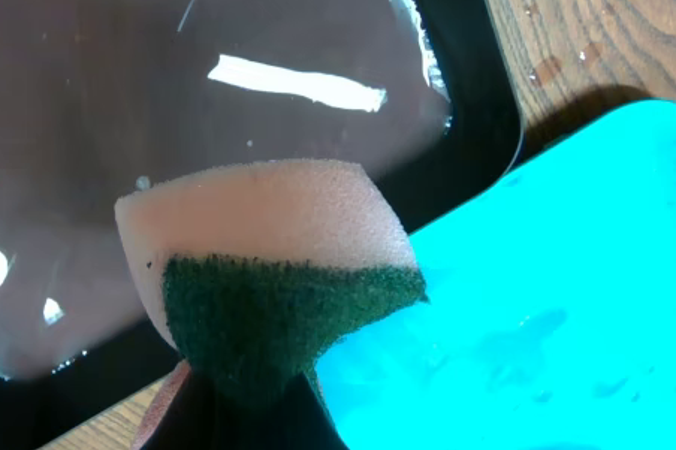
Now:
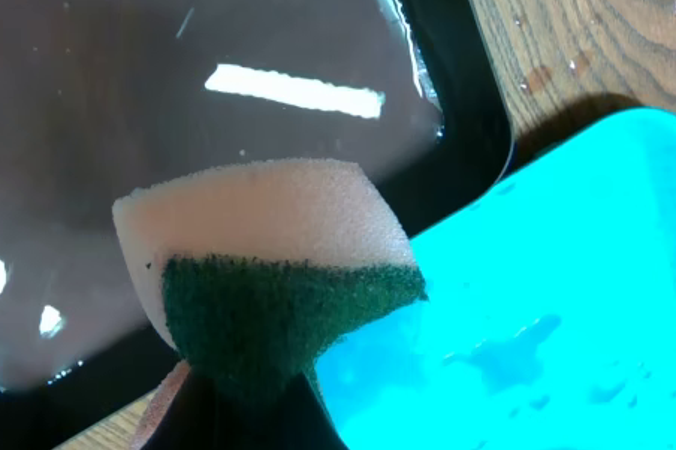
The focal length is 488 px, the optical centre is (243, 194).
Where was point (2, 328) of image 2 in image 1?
[6, 317]
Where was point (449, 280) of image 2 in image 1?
[454, 273]
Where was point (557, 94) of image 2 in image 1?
[566, 86]
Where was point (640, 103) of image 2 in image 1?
[651, 95]
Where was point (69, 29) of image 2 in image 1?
[74, 15]
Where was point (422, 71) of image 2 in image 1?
[431, 60]
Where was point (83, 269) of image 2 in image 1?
[87, 259]
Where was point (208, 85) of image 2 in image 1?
[211, 78]
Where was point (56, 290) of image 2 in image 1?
[59, 282]
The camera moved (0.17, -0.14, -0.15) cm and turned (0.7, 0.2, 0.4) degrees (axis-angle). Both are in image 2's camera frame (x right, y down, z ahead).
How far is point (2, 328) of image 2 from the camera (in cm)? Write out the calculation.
Match in image 1: (6, 317)
Lens distortion: small
Corrected for the turn = (6, 317) rotated by (-0.7, -0.2, -0.4) degrees = (4, 325)
Shift in y = 325 - 328 = -3 px, too small to triangulate
Estimated depth: about 22.8 cm
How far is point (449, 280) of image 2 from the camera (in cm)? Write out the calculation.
Match in image 1: (454, 273)
Lens distortion: small
Corrected for the turn = (454, 273) rotated by (-0.7, -0.2, -0.4) degrees = (453, 278)
Shift in x = 453 - 449 = 4 px, too small to triangulate
Estimated depth: about 26.7 cm
